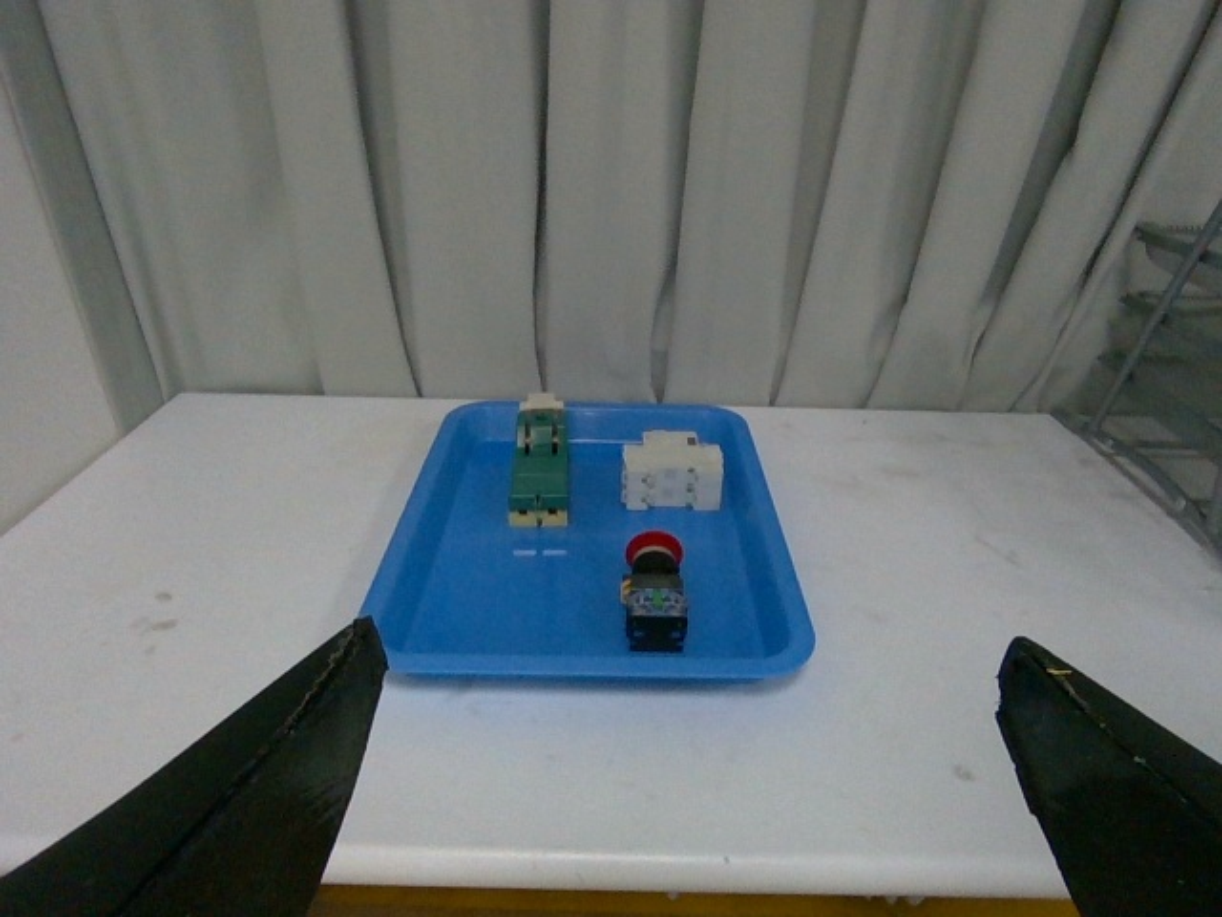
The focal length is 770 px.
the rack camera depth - 66.3 cm
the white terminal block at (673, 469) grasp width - 7.6 cm
